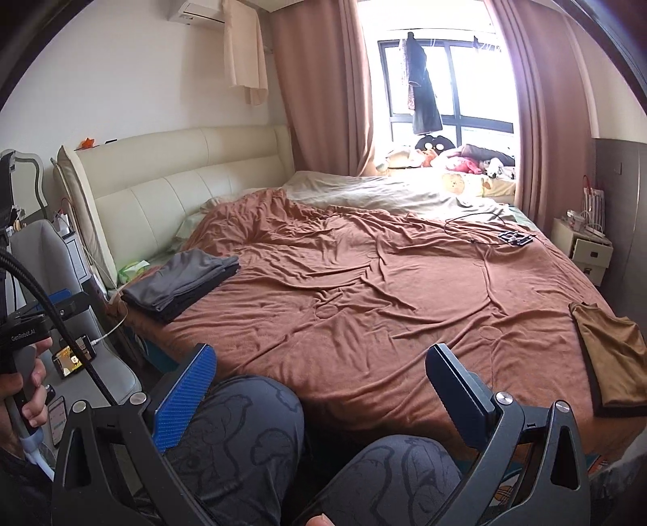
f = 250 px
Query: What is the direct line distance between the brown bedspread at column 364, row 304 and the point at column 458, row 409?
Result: Estimated: 46.0 cm.
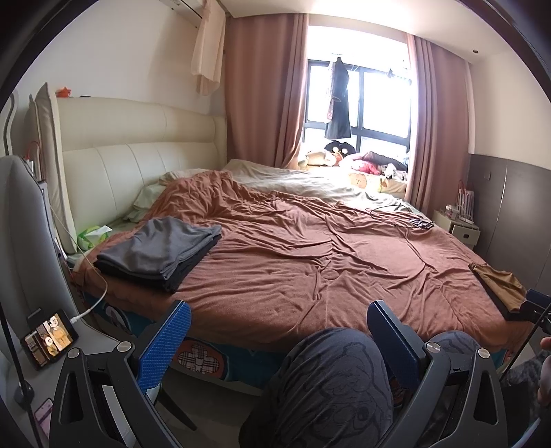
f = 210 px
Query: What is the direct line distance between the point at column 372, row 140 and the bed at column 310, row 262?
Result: Estimated: 258.4 cm.
